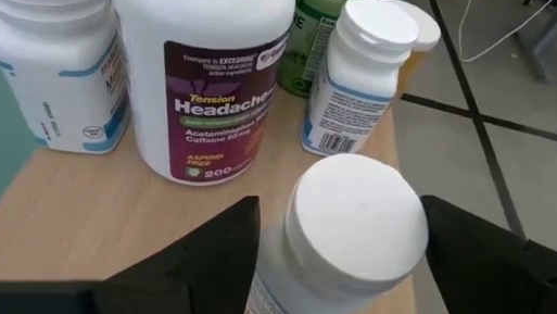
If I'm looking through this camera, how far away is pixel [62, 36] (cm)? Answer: It's 13.3 centimetres away.
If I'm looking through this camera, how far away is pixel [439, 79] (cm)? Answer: It's 209.6 centimetres away.
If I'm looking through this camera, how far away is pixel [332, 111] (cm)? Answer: It's 18.2 centimetres away.
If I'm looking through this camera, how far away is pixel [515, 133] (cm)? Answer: It's 193.3 centimetres away.
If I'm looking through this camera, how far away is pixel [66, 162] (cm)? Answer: It's 17.6 centimetres away.
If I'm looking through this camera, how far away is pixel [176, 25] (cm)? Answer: It's 10.9 centimetres away.
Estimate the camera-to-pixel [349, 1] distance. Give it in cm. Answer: Roughly 16.7 centimetres.
